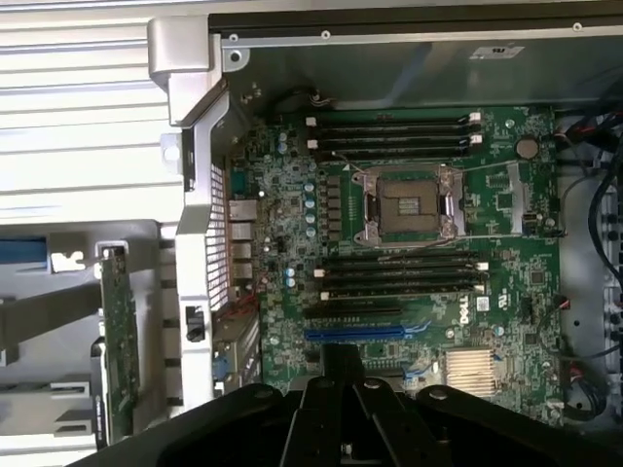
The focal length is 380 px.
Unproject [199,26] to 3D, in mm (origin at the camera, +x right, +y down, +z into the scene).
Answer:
(-60, -114, 205)

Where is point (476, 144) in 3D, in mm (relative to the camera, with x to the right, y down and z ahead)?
(148, -83, 339)

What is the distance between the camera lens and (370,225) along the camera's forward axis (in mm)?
351

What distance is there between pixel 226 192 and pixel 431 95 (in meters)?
0.196

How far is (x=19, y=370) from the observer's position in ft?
1.214

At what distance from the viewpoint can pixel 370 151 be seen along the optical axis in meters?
0.353

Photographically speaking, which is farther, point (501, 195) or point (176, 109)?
point (501, 195)

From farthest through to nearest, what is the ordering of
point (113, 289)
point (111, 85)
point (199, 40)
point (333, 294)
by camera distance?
point (111, 85), point (333, 294), point (113, 289), point (199, 40)

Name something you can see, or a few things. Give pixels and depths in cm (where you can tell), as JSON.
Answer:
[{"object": "green motherboard", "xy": [506, 195]}, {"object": "gpu", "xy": [119, 336], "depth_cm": 31.7}]

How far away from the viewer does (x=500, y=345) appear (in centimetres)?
35.7

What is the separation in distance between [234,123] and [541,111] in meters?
0.286

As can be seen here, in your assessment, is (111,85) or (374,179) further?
(111,85)

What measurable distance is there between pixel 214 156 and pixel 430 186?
0.638 ft

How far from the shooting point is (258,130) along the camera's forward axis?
355 mm

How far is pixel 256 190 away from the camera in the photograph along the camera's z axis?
355mm

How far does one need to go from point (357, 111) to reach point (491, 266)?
0.190m

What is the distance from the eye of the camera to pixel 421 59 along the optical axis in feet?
0.836

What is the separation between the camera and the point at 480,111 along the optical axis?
0.351m
